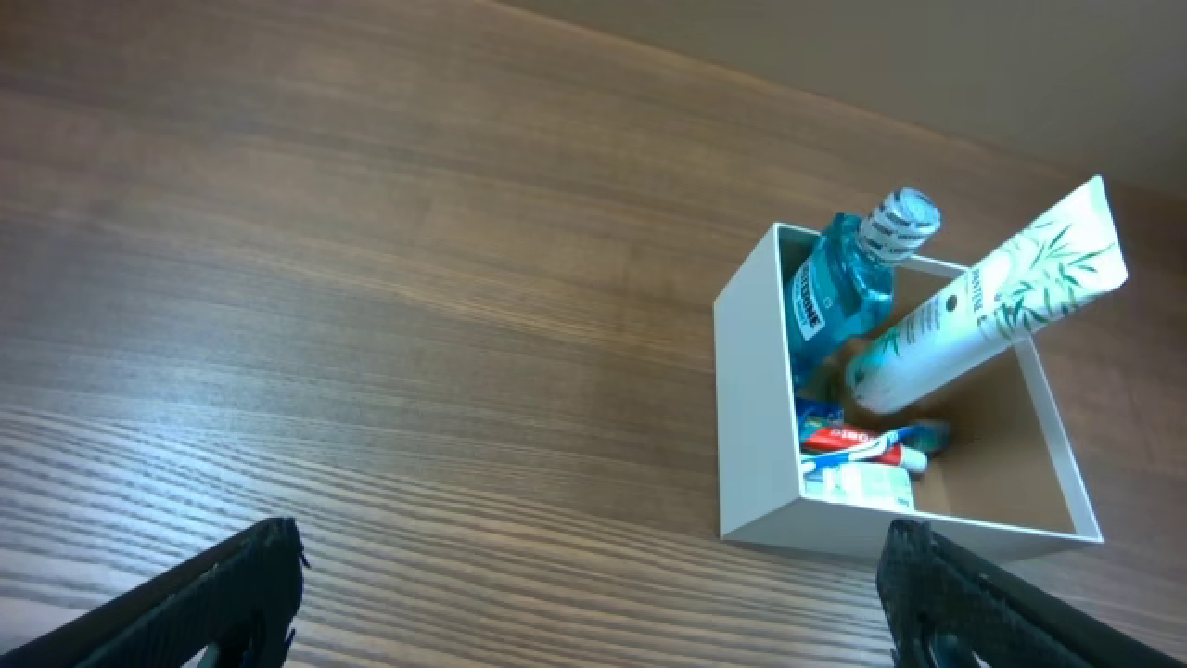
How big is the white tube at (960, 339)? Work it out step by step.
Physical span ≈ 17.9 cm
Edges: (868, 408), (1114, 225)
Apparent span = √((1114 - 868)² + (408 - 225)²) = 307 px
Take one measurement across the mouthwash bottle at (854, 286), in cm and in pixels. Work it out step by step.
Physical span ≈ 5.7 cm
Edges: (811, 256), (888, 310)
Apparent span = √((888 - 811)² + (310 - 256)²) = 94 px
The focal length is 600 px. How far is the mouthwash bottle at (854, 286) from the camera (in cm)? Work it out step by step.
Depth = focal length × physical span / apparent span = 600 × 5.7 / 94 = 36.4 cm
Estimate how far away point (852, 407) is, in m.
0.45
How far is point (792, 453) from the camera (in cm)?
31.7
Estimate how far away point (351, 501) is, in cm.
34.6
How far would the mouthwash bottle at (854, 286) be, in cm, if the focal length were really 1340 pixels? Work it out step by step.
Depth = focal length × physical span / apparent span = 1340 × 5.7 / 94 = 81.3 cm
